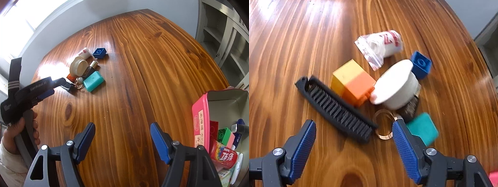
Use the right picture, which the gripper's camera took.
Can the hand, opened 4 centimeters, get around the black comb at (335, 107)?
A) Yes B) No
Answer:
A) Yes
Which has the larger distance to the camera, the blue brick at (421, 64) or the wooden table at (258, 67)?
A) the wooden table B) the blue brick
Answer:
B) the blue brick
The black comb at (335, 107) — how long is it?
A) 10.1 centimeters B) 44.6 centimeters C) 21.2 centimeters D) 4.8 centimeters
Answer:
A) 10.1 centimeters
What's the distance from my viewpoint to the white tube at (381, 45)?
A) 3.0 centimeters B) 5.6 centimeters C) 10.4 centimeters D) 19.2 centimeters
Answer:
D) 19.2 centimeters
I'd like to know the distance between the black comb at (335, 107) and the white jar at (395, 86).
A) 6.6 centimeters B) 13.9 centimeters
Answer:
A) 6.6 centimeters
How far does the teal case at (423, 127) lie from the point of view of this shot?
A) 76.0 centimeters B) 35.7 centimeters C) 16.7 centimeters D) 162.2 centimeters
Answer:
C) 16.7 centimeters
